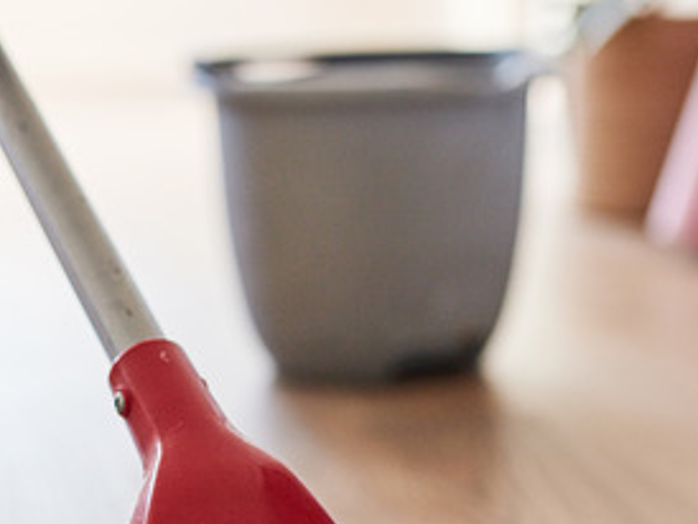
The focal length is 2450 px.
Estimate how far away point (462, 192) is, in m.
2.020
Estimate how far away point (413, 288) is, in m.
2.032
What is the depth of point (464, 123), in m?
2.008
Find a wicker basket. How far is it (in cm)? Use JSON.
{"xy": [630, 110], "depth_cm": 288.9}
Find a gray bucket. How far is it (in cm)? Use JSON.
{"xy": [373, 204], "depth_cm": 200.6}
